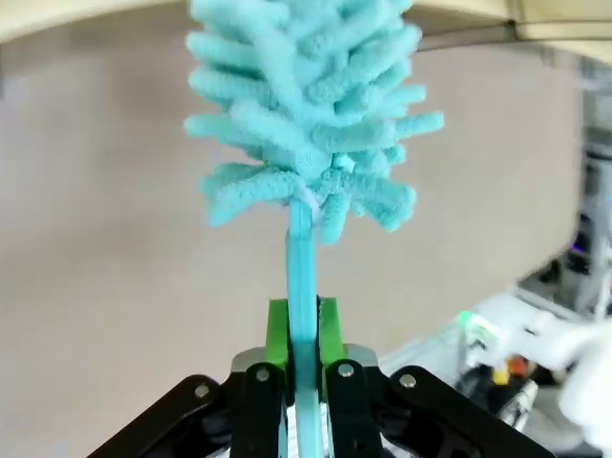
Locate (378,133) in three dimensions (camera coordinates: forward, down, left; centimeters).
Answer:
(10.8, -2.8, -2.2)

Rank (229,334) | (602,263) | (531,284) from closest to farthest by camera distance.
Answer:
(229,334), (602,263), (531,284)

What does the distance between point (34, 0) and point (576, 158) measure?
2.983ft

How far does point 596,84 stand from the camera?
4.477ft

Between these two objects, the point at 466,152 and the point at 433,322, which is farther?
the point at 433,322

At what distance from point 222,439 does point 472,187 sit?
499 mm

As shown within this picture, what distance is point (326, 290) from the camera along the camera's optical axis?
419 millimetres

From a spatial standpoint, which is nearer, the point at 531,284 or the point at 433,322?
the point at 433,322

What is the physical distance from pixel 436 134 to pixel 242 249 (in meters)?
0.276

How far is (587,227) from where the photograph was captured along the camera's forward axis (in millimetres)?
1814

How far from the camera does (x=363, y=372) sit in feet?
0.355

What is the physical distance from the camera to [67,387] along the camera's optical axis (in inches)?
11.66

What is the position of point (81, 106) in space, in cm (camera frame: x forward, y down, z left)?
(25.2, -9.7, 17.7)

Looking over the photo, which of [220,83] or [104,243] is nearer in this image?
[220,83]

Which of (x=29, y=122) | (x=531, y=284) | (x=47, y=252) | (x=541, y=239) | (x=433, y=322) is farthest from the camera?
(x=531, y=284)

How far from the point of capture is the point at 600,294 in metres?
1.406

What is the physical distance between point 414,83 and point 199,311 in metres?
0.344

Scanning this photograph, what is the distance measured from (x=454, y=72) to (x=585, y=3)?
25.1 cm

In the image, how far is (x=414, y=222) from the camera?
459 mm

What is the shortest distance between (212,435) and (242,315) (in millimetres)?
280

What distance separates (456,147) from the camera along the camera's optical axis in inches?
18.38

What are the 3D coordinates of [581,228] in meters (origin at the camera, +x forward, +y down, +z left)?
(1.858, -0.007, -1.656)

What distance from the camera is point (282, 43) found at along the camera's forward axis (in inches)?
4.02
